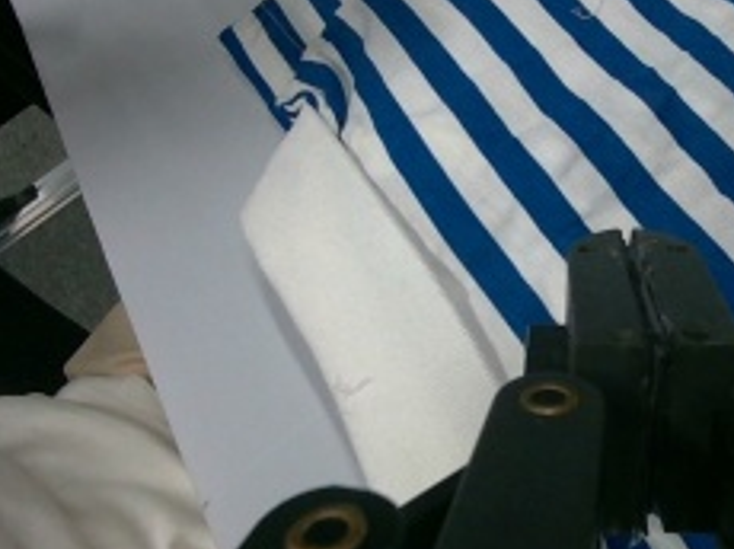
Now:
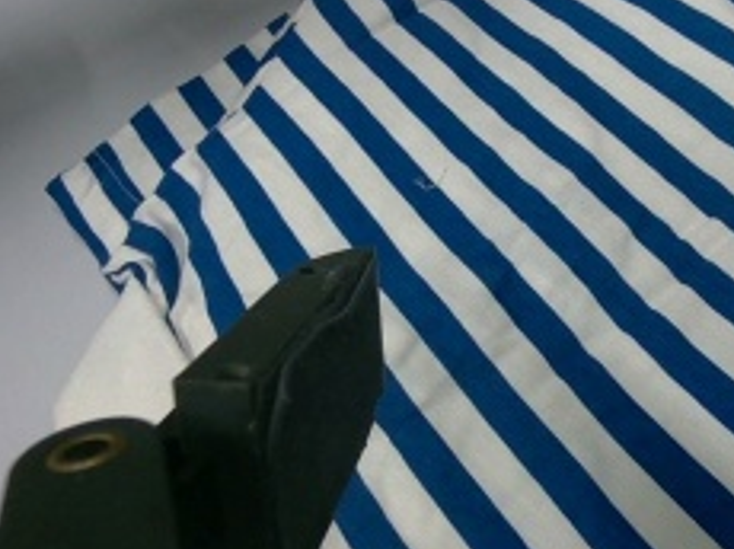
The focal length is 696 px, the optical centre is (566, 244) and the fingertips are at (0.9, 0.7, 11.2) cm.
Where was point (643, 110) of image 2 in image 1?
out of view
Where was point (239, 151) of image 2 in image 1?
out of view
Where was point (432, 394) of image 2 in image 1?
[594, 205]
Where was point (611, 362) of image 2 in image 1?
out of view
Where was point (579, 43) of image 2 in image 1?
out of view
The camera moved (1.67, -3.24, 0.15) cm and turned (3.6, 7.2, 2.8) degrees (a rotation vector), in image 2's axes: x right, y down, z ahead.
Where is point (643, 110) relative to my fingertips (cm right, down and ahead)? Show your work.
Match in image 1: out of view, so can't triangulate
Estimated depth ≈ 19.5 cm
Right of the camera = (x - centre x) · depth / focal length = (643 - 566) · 19.5 / 696 = 2.2 cm
Down from the camera = (y - centre y) · depth / focal length = (110 - 244) · 19.5 / 696 = -3.8 cm
Offset = (right, down, depth) - fingertips = (2.2, -3.8, 19.5) - (0.9, 0.7, 11.2) = (1.3, -4.5, 8.3) cm
Would the fingertips close on that exact spot? no
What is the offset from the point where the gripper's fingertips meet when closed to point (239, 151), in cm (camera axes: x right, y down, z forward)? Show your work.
Match in image 1: out of view, so can't triangulate
Estimated depth ≈ 20.4 cm
Right of the camera = (x - centre x) · depth / focal length = (239 - 566) · 20.4 / 696 = -9.6 cm
Down from the camera = (y - centre y) · depth / focal length = (151 - 244) · 20.4 / 696 = -2.7 cm
Offset = (right, down, depth) - fingertips = (-9.6, -2.7, 20.4) - (0.9, 0.7, 11.2) = (-10.5, -3.4, 9.2) cm
Would the fingertips close on that exact spot? no
